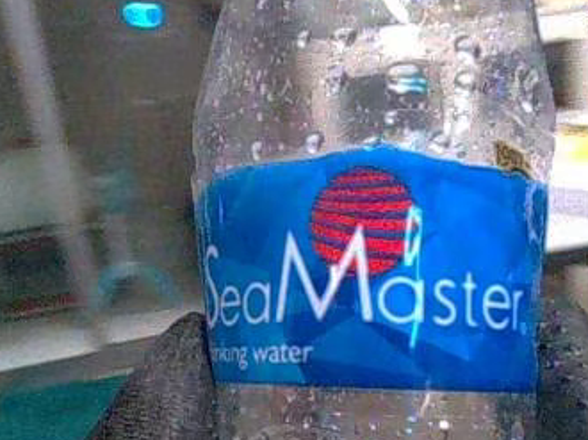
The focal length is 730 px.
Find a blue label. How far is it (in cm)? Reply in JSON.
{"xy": [371, 268], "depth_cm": 7.6}
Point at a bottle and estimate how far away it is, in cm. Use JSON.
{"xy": [375, 116], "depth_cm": 7.9}
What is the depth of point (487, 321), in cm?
7.7
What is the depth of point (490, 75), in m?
0.082
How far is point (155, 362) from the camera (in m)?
0.086
